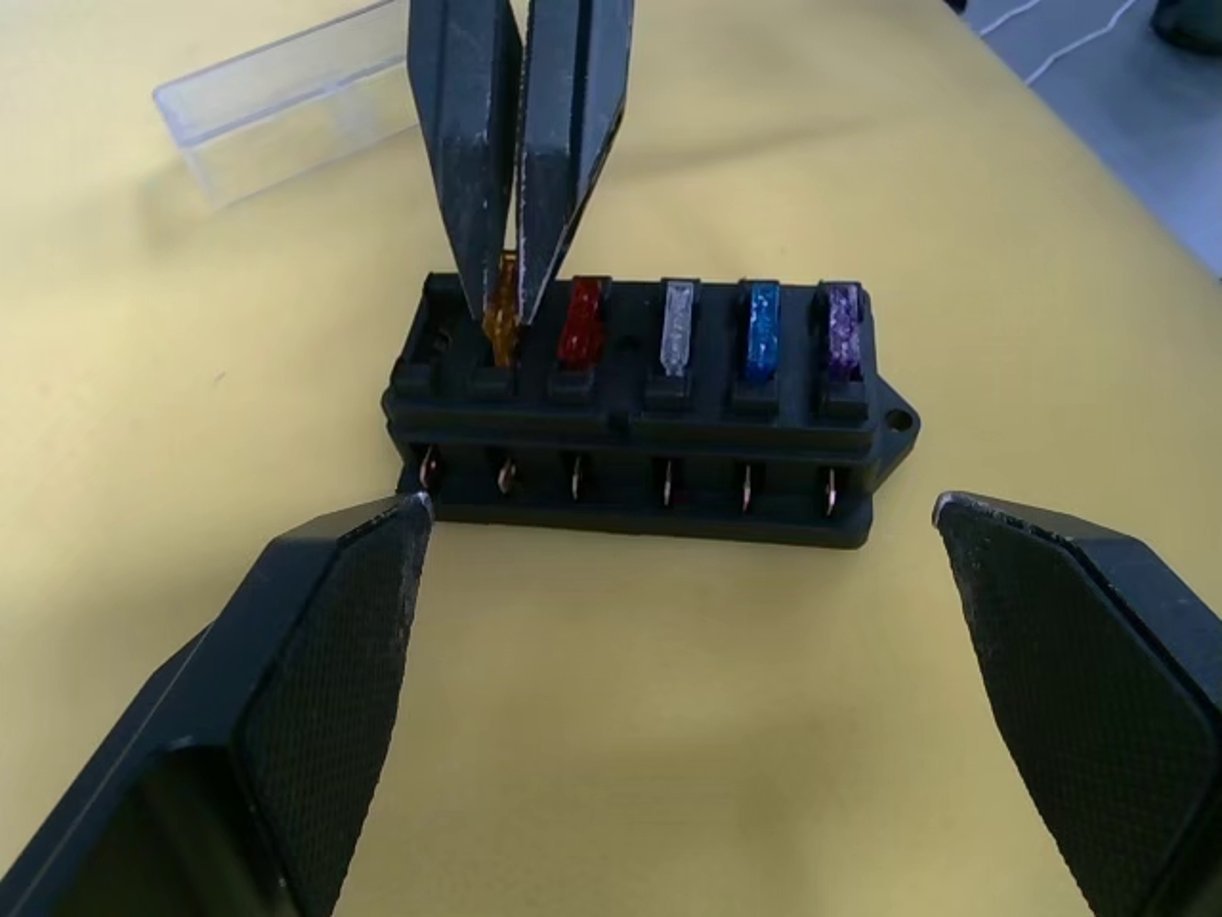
> Would a ruler show the fuse box as wider than 2 cm?
yes
> How long is it, the fuse box, in centimeters? Just the number.
10.9
> What's the distance to the purple fuse at <842, 295> from the camera position, in centimeters? Just the number.
14.5
> Distance of the fuse box from the lens, in centimeters? Just the number.
13.6
